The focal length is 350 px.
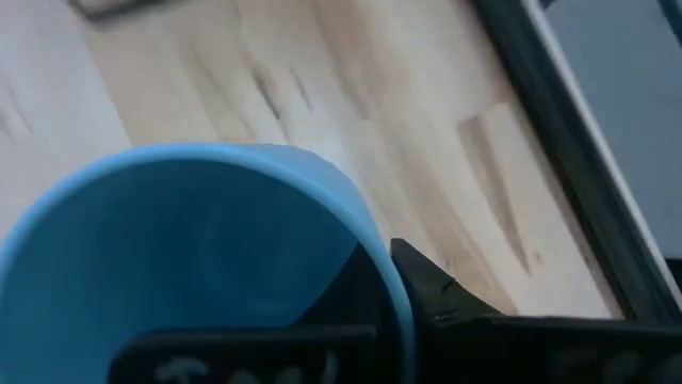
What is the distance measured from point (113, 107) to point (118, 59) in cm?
2.9

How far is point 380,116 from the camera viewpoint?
0.709 ft

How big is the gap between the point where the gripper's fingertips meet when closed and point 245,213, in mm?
65

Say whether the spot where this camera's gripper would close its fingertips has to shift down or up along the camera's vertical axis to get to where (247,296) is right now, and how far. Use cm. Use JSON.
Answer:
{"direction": "down", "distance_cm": 2.7}

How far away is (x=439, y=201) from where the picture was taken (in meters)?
0.216

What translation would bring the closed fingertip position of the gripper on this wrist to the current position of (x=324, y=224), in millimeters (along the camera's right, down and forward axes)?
(-18, -5, 43)

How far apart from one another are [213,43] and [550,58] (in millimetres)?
209

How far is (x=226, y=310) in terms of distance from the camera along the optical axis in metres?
0.150

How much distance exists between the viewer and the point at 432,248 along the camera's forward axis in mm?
212

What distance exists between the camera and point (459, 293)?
70 mm

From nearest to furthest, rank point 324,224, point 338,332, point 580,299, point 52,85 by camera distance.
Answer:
point 338,332 < point 324,224 < point 52,85 < point 580,299

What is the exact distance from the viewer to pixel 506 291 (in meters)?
0.215

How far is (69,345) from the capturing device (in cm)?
9.1

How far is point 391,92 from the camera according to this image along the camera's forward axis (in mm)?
218

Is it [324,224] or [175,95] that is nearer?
[324,224]

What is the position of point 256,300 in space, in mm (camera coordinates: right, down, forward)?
(-38, 48, 155)

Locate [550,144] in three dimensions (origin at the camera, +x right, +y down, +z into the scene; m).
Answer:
(0.136, -0.032, 0.224)

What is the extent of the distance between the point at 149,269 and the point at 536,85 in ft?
0.764

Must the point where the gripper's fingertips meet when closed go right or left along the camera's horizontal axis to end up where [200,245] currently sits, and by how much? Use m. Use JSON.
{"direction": "left", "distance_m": 0.070}

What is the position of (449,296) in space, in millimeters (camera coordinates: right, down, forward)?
(21, 21, 69)

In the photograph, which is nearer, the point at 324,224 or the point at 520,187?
the point at 324,224

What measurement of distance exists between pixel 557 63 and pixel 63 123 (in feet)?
0.970

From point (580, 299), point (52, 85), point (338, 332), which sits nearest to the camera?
point (338, 332)

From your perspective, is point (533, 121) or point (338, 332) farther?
point (533, 121)

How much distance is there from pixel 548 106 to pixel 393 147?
10.1 cm

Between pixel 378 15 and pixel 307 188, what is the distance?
19.3 centimetres

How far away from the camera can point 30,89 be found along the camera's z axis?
0.191 meters
